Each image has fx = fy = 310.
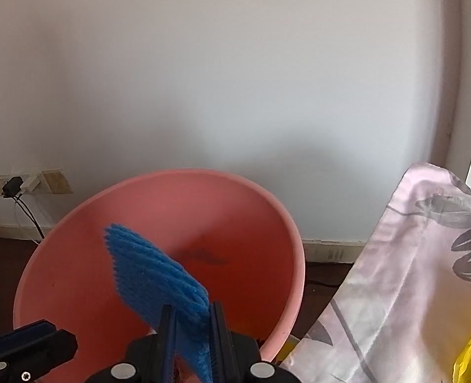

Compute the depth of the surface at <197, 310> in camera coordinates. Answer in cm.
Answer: 11.1
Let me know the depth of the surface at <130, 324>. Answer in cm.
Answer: 32.6
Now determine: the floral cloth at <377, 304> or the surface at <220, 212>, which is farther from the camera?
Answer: surface at <220, 212>
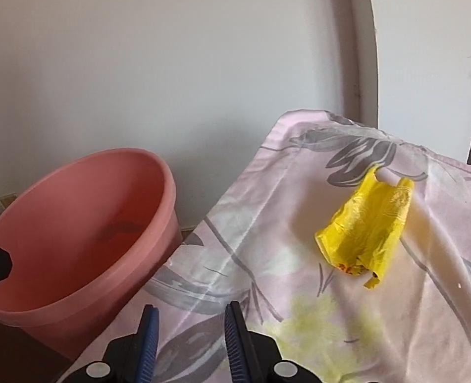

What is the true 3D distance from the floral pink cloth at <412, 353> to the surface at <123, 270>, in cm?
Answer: 19.0
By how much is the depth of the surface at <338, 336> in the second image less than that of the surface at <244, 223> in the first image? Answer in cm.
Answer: 11.7
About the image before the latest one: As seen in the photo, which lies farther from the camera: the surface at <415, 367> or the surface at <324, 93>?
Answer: surface at <324, 93>
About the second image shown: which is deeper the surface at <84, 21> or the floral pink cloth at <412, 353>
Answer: surface at <84, 21>
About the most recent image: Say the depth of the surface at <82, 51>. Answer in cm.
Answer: 55.7
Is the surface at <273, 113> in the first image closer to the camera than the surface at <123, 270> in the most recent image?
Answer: No.
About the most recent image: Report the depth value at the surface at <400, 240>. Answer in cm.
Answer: 20.5
